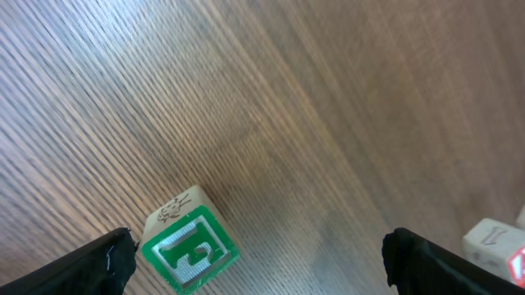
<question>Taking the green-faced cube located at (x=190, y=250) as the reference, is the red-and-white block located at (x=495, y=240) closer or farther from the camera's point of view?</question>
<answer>farther</answer>
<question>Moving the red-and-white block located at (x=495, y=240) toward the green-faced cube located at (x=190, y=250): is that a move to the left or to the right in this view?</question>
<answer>left</answer>
